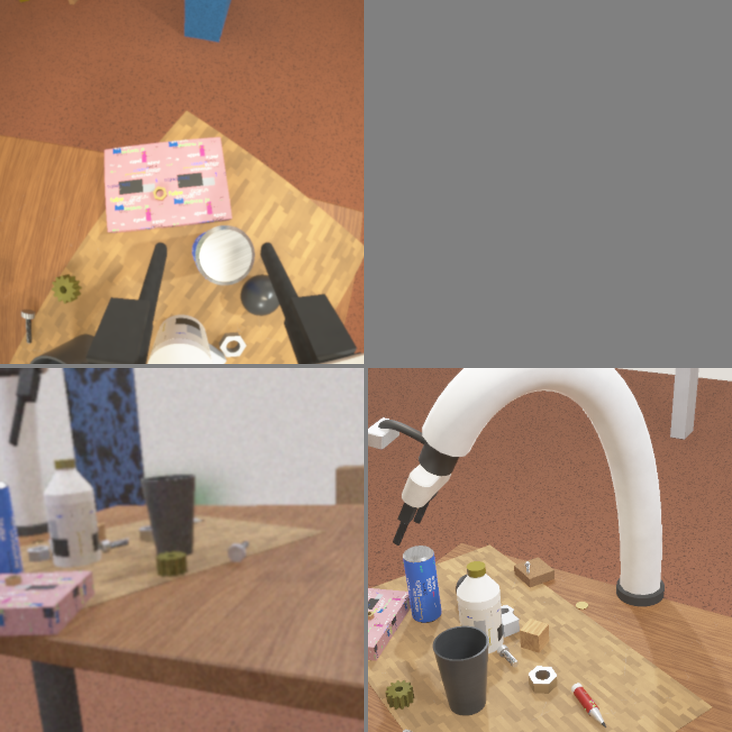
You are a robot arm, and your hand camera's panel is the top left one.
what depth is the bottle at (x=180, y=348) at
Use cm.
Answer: 20.1cm
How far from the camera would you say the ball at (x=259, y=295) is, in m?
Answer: 0.263m
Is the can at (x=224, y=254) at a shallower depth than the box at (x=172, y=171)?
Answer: yes
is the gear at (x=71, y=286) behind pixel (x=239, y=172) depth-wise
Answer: no
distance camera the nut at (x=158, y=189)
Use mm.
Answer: 314mm
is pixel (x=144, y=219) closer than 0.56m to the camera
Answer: yes
